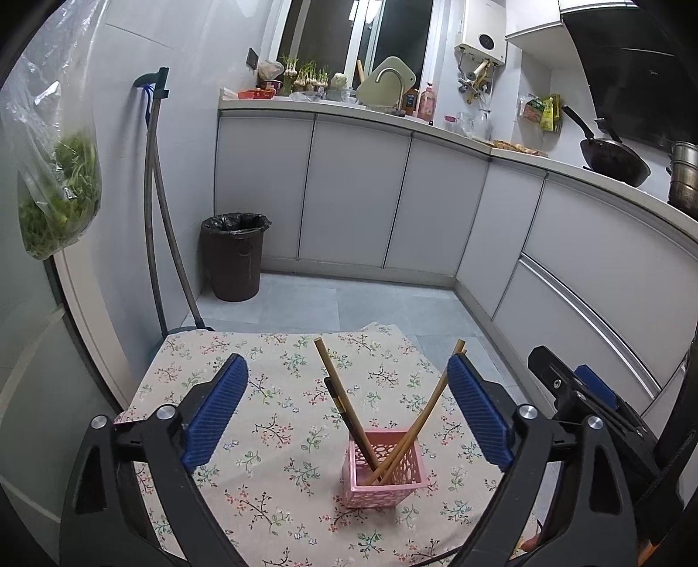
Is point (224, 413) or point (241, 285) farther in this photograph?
point (241, 285)

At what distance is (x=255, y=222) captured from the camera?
3.350 ft

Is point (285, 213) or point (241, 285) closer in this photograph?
point (241, 285)

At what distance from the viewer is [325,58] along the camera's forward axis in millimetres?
1234

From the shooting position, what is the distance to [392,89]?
1.153 metres

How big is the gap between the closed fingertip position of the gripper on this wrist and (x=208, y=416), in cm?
7.5

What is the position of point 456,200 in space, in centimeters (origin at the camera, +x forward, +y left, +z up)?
(113.1, -49.7, 38.7)

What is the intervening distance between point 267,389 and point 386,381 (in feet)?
0.662

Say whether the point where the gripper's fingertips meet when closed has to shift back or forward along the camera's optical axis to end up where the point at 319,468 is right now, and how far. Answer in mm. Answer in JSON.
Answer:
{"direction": "forward", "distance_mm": 164}

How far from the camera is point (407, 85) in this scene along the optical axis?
1175 millimetres

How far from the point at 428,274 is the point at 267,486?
1.228m

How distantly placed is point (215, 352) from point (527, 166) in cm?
115.3

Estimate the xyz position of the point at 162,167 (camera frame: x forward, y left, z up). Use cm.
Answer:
(55.7, 51.5, 32.4)

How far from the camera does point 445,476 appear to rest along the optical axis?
296 millimetres

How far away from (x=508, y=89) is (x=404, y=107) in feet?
2.310

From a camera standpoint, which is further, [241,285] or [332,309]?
[332,309]

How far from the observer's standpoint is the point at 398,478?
254 millimetres

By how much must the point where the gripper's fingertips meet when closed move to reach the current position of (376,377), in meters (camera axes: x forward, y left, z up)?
(0.318, -0.048, -0.128)

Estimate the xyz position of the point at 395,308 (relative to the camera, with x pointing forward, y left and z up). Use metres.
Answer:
(1.157, -0.203, -0.104)

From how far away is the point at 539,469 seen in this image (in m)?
0.045

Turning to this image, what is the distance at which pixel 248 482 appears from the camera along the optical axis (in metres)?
0.253

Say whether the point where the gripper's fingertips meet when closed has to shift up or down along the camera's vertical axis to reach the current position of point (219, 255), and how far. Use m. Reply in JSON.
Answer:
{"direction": "up", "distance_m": 0.140}

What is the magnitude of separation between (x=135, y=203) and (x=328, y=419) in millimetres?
632

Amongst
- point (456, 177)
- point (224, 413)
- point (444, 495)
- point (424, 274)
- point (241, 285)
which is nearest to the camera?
point (224, 413)

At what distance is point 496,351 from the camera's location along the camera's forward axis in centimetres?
98.1

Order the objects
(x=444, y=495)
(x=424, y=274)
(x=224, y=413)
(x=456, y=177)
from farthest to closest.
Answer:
(x=424, y=274) > (x=456, y=177) > (x=444, y=495) > (x=224, y=413)

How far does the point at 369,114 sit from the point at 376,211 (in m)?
0.423
